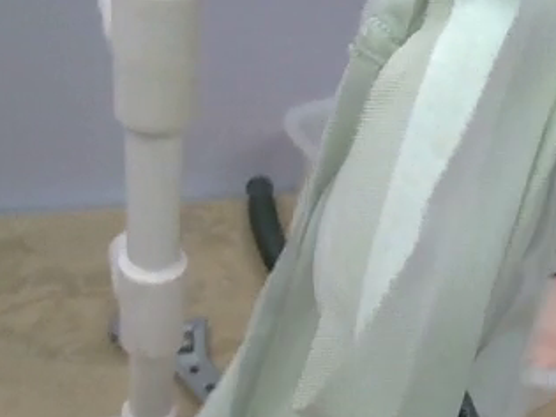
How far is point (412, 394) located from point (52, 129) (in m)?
0.635

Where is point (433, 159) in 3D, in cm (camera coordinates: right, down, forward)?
(1.9, -0.6, 9.2)

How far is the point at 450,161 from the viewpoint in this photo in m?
0.089

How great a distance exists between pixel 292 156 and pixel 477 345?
668mm

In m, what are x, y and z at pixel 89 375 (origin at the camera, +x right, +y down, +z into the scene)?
(-0.129, 0.118, 0.570)

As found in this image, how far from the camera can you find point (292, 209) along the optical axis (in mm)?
733

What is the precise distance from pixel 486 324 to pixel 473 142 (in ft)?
0.075

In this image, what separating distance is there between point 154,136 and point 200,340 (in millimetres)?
266

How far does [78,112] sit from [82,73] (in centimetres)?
3.5

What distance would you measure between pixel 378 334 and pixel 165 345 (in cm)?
35.6

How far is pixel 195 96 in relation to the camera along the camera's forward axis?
352mm

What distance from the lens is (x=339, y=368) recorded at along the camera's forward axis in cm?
9.7

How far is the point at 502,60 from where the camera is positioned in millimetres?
89

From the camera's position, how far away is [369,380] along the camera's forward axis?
3.66 inches

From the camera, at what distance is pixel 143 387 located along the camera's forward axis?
1.514 feet

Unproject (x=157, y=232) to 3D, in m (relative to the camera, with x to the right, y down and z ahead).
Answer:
(-0.055, 0.012, 0.392)

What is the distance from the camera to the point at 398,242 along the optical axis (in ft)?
0.303

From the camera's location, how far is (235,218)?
2.363ft
